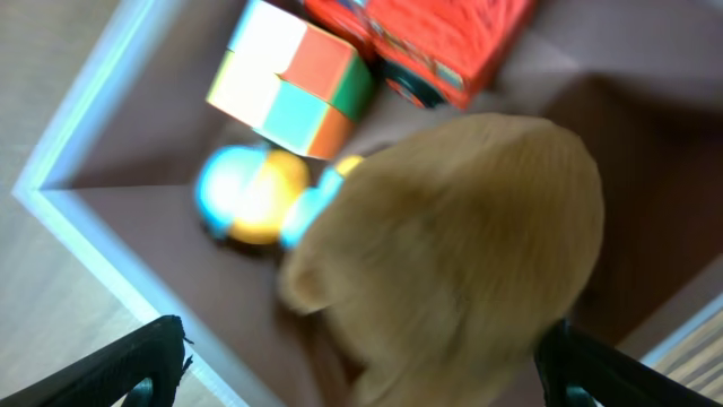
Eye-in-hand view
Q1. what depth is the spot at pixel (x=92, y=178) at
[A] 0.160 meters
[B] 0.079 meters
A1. [A]

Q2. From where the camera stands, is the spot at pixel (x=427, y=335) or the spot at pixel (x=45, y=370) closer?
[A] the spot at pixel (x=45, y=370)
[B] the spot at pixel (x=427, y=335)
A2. [B]

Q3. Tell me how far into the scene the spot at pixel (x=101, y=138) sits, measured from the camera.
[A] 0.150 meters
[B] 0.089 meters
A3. [A]

